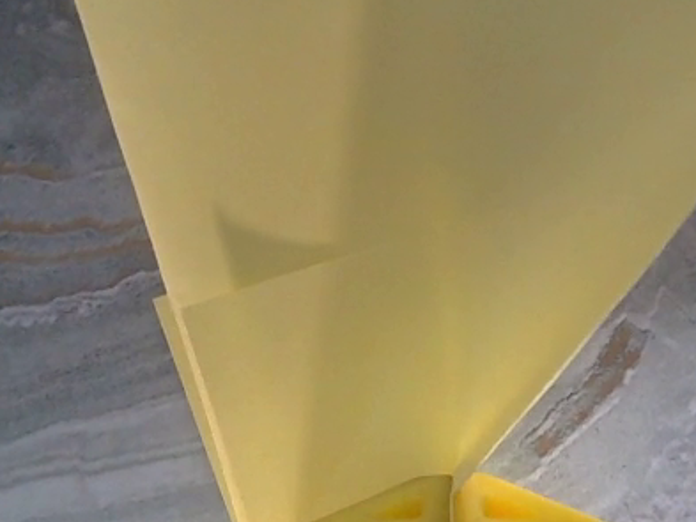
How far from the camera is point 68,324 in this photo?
95 millimetres

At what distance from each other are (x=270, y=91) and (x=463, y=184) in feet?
0.096

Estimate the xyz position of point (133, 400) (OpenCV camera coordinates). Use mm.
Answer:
(-28, 18, 94)

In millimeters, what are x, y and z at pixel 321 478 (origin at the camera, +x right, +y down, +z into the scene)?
(-3, 28, 91)

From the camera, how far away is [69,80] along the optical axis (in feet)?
0.319

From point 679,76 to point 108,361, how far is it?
9.3 centimetres

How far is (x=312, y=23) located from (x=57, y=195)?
4.1 cm

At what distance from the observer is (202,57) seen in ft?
0.311

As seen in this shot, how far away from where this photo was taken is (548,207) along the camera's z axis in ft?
0.324

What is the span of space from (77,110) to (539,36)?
66 millimetres

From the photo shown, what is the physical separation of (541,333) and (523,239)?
0.014 meters

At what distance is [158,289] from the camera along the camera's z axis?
9.6 centimetres

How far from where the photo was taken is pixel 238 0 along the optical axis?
0.312 ft

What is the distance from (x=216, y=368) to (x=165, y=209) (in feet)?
0.072

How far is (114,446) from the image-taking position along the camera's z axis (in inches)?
3.70

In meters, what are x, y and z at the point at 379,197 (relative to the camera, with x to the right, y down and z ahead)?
(0.004, -0.009, 0.095)

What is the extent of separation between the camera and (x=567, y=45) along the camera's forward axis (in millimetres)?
101

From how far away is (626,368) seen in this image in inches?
3.88
